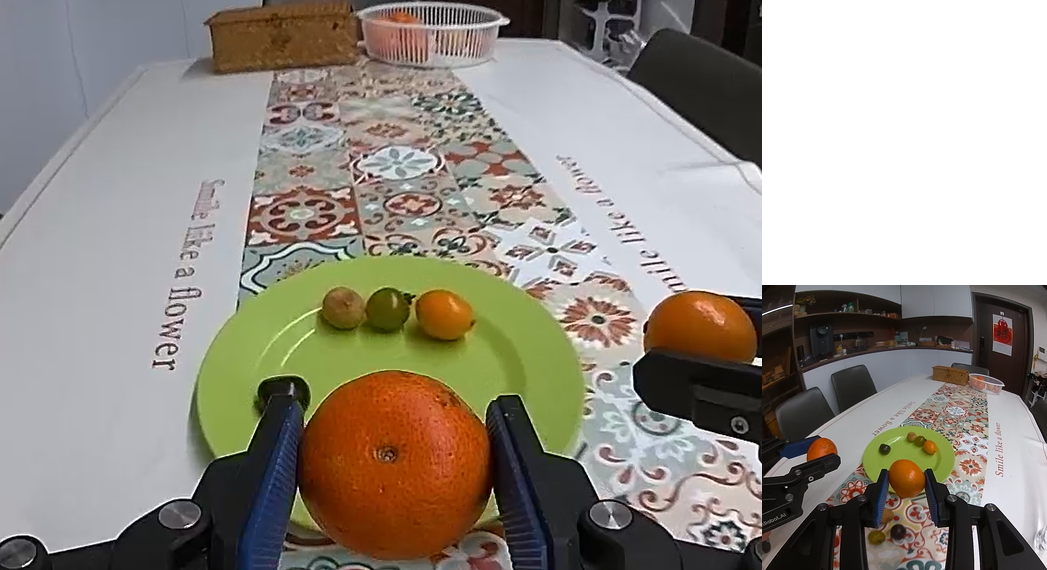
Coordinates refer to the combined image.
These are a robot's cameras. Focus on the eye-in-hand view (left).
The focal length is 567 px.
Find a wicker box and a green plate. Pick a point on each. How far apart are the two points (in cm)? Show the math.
Wicker box: pixel (282, 34), depth ≈ 88.9 cm
Green plate: pixel (521, 368), depth ≈ 32.7 cm
Offset across the image ≈ 52.3 cm
Depth offset = 88.9 - 32.7 = 56.2 cm
Straight-line distance = √(offset across the image² + depth offset²) = √(52.3² + 56.2²) = 76.8 cm
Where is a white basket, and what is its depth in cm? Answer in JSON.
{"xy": [434, 33], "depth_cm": 86.5}
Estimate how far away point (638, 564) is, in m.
0.07
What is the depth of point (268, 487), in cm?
9.0
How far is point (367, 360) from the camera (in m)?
0.34
